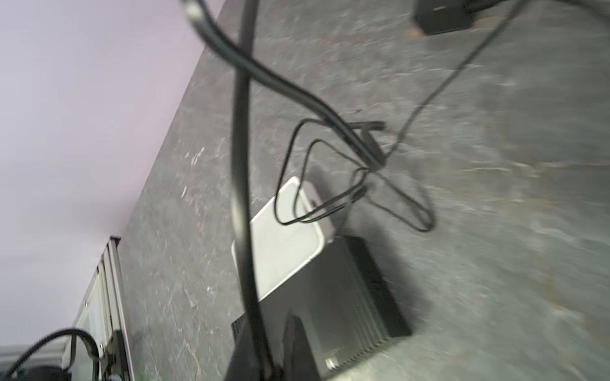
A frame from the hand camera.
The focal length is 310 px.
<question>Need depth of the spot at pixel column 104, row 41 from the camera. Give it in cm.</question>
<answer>That's 47.2 centimeters.</answer>
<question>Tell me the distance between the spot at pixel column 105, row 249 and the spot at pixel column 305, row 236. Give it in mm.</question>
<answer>The distance is about 604 millimeters.</answer>
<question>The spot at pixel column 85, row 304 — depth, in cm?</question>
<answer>65.9 centimeters from the camera.</answer>
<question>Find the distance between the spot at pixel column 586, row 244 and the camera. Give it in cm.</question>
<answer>Its depth is about 16.8 centimeters.</answer>
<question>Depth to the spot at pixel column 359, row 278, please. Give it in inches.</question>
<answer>Roughly 8.4 inches from the viewpoint.</answer>
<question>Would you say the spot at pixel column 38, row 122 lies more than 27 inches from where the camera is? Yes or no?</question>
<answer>No.</answer>
